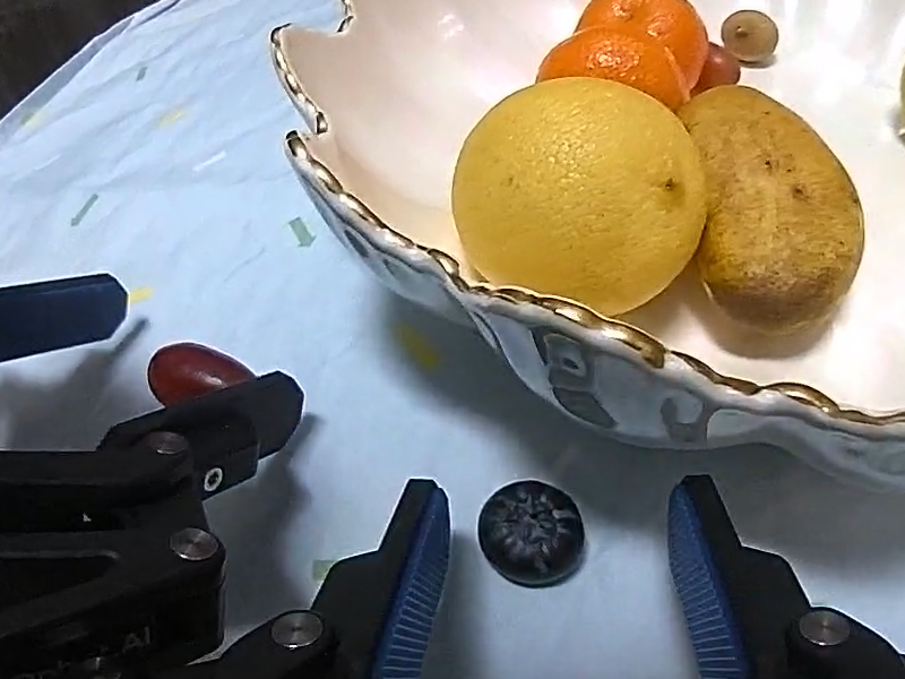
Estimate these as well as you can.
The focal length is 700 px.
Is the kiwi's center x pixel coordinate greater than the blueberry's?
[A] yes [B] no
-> [A] yes
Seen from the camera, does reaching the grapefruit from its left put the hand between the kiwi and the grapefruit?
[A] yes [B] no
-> [B] no
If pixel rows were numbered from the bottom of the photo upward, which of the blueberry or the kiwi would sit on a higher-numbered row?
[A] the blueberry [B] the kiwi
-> [B] the kiwi
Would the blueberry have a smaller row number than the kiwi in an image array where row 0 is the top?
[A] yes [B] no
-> [B] no
